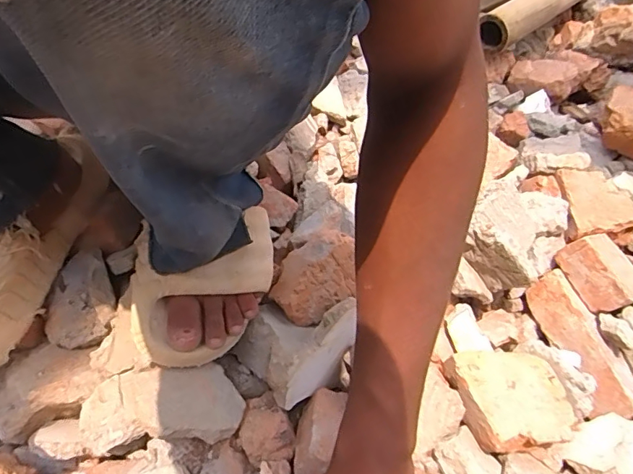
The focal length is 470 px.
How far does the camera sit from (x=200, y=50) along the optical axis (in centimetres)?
11.9

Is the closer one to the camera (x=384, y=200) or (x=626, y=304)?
(x=384, y=200)

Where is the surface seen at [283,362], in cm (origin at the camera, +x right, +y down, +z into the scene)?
(-2.9, 11.0, 41.7)

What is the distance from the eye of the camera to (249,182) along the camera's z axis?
1.504 ft

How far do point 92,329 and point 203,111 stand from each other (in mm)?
392

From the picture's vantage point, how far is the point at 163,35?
10.8 centimetres

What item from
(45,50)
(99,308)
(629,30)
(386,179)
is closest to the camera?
(45,50)

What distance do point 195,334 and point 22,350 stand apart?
18.7 cm

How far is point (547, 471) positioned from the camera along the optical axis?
0.413 meters

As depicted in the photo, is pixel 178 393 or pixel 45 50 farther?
pixel 178 393

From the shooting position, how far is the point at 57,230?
1.560 feet

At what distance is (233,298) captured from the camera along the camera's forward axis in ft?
1.436

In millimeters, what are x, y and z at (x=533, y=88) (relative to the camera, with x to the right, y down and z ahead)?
(320, -220, 688)

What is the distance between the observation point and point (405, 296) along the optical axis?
0.295 meters

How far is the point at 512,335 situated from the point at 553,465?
0.378ft

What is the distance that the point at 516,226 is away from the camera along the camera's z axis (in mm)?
488

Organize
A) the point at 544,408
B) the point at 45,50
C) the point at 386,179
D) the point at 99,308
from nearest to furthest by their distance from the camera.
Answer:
the point at 45,50, the point at 386,179, the point at 544,408, the point at 99,308

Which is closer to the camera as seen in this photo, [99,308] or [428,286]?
[428,286]

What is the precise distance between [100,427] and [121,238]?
191 mm

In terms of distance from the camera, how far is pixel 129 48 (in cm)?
11.0

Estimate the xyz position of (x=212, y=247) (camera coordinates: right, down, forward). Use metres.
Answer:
(-0.081, 0.008, 0.360)

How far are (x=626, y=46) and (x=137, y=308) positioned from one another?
2.722 ft

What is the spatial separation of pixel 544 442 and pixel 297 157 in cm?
39.2
